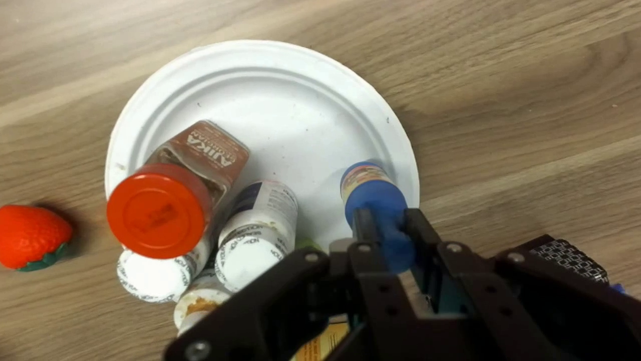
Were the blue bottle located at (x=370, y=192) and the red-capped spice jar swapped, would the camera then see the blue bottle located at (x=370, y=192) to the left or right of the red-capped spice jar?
left
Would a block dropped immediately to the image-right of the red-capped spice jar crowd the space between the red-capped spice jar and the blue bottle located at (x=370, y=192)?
yes
